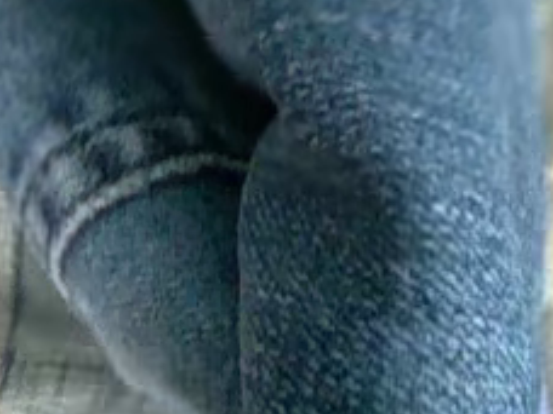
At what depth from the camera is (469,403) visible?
71 millimetres

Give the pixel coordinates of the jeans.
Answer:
(352, 163)

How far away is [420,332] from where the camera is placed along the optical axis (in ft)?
0.23

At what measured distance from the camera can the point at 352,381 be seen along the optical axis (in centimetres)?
7.2

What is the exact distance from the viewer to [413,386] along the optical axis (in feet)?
0.23
